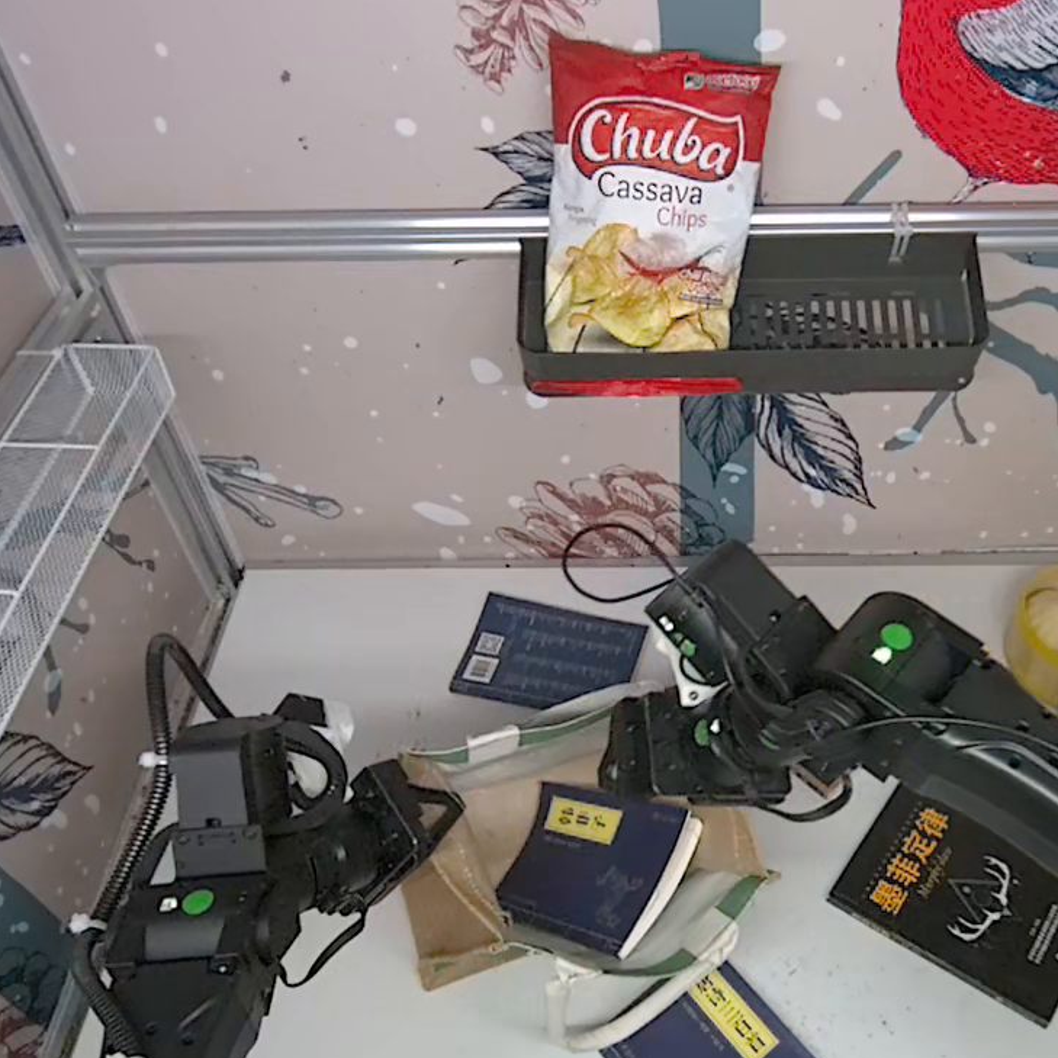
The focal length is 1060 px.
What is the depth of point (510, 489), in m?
1.208
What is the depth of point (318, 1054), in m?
0.871
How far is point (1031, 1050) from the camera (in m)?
0.882
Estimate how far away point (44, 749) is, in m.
0.945
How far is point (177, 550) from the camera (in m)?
1.198
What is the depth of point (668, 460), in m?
1.177
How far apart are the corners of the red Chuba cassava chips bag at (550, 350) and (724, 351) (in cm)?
15.0
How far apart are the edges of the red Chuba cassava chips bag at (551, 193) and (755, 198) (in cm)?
16.9
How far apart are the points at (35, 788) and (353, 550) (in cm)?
44.4
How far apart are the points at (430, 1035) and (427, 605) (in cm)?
51.2
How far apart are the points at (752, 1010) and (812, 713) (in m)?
0.458
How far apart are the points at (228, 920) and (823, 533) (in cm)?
86.3
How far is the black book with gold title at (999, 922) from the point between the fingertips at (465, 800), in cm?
47.7
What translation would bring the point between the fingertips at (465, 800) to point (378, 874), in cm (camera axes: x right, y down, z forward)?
-3.9, 3.5, -9.4
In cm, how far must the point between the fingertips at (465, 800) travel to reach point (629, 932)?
16.6
